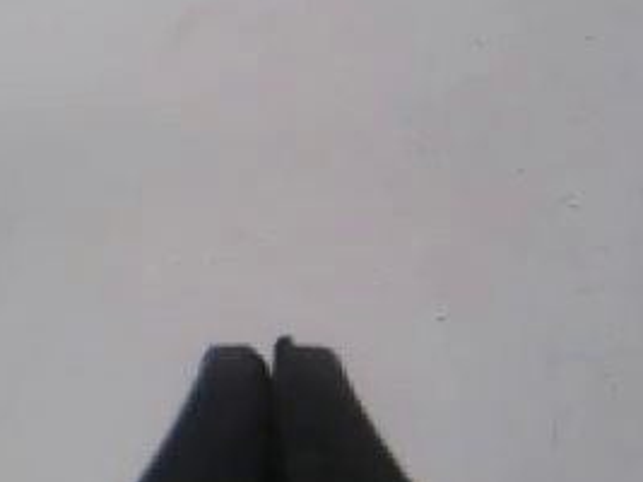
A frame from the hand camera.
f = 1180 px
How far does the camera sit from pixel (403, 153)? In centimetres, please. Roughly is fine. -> Roughly 38 cm
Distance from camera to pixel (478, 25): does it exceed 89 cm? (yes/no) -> No
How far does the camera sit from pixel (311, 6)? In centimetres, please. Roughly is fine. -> Roughly 44 cm
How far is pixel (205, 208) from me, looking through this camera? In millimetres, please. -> Roughly 359 mm
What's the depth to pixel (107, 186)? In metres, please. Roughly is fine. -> Roughly 0.37 m
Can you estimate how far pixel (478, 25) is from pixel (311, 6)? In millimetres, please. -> Roughly 63 mm
